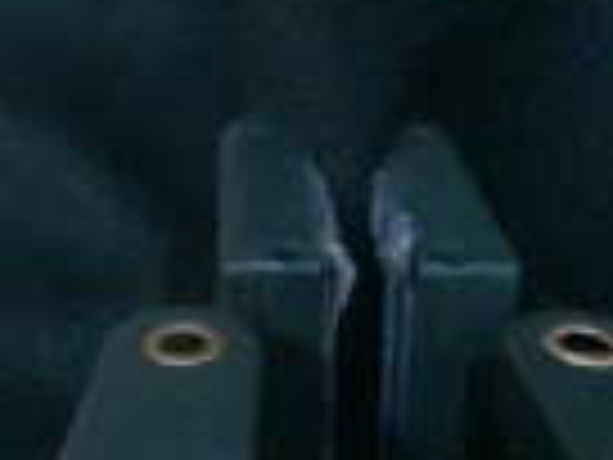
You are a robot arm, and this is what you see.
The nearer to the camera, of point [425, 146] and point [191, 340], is point [191, 340].
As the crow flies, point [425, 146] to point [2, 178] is 6.6 centimetres.
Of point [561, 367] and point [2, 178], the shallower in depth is point [561, 367].
